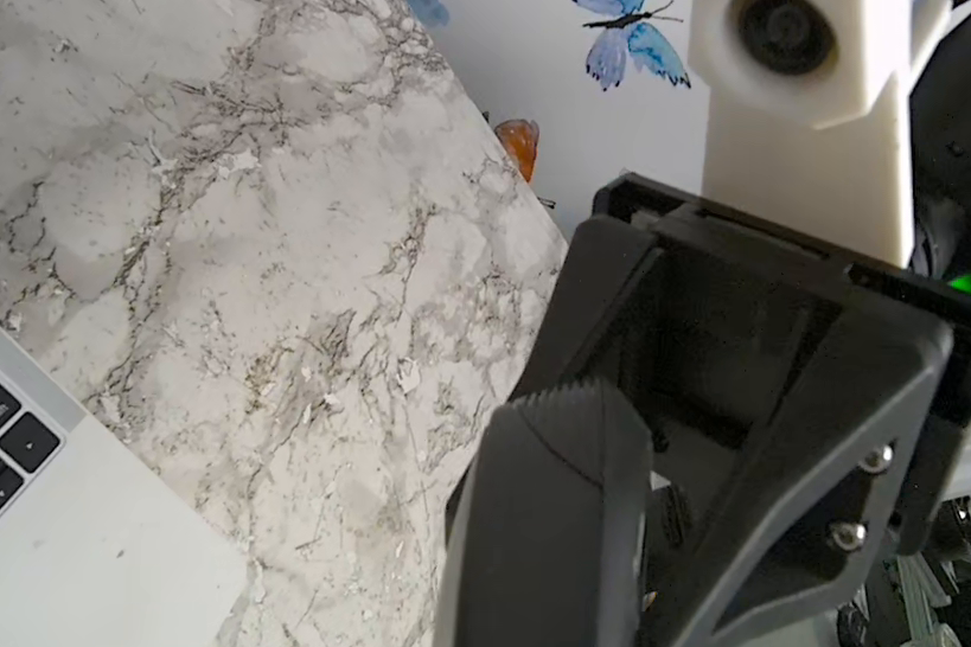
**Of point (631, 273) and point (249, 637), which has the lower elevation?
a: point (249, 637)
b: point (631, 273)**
a

